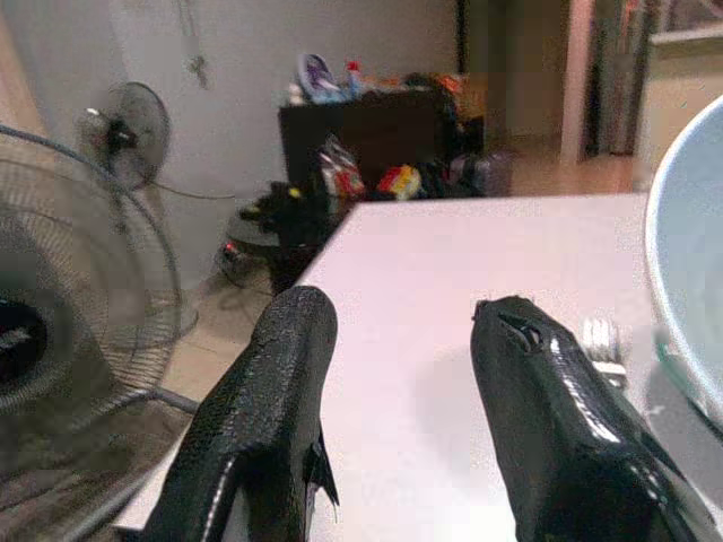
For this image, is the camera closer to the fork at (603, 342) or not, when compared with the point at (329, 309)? No.
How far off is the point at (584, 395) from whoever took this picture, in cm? 6.4 cm.
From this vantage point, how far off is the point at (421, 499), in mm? 268 mm.
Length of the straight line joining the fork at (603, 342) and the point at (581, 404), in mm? 339 mm.
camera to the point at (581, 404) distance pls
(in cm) 6.3 cm.
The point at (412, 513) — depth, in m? 0.261 m.
